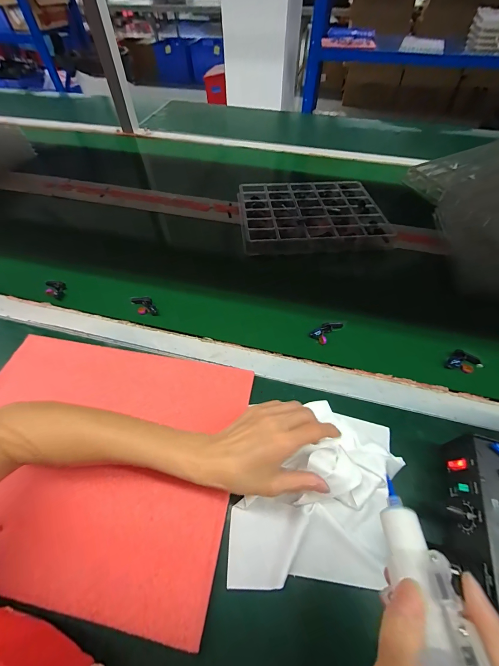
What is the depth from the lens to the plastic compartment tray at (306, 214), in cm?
58.0
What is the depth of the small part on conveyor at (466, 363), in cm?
38.4
